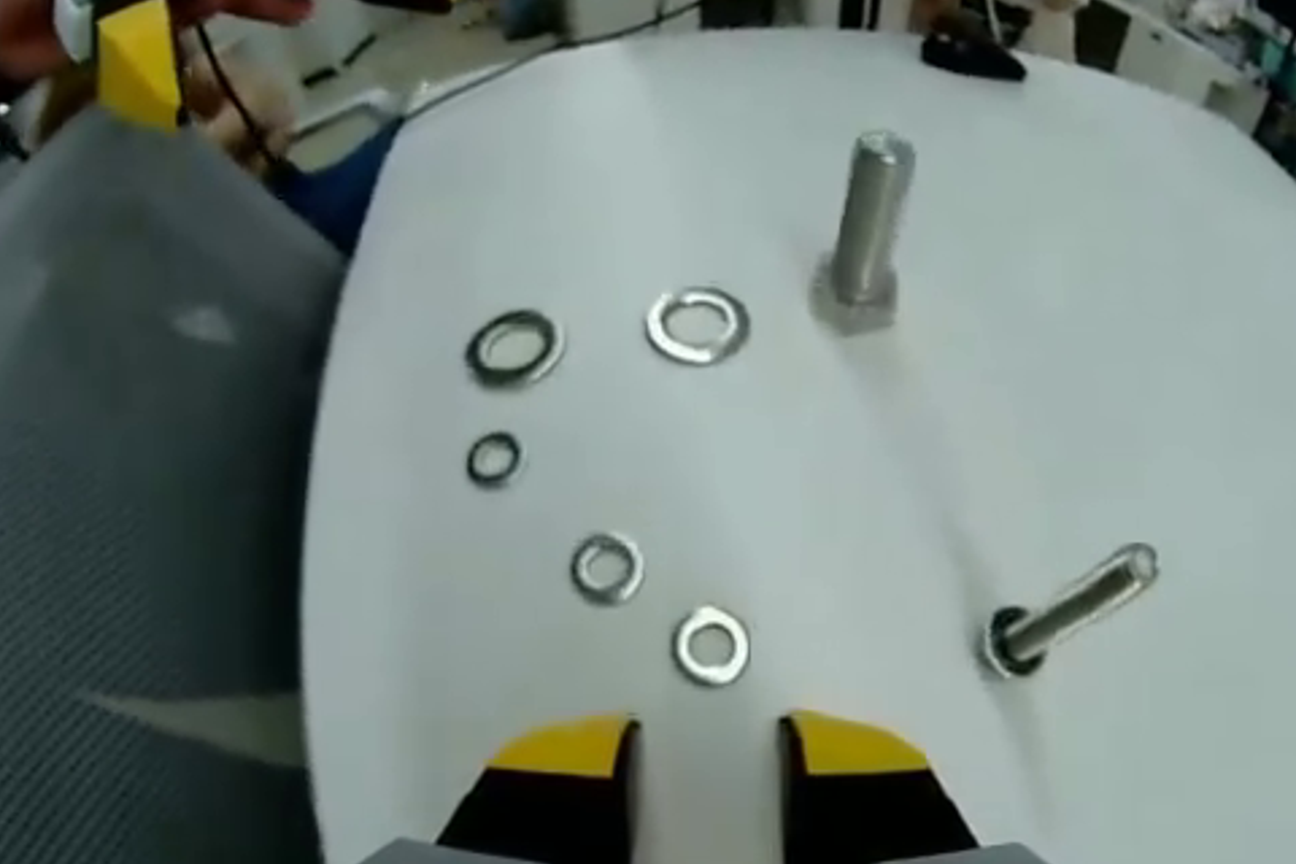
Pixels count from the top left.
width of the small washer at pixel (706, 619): 0.8 inches
